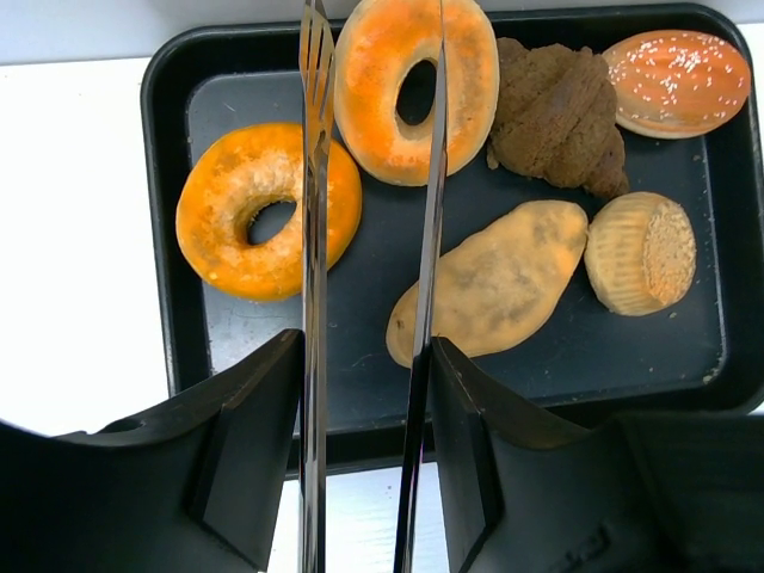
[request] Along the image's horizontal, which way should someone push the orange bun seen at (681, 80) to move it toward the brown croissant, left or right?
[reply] left
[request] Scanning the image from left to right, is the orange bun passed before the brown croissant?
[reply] no
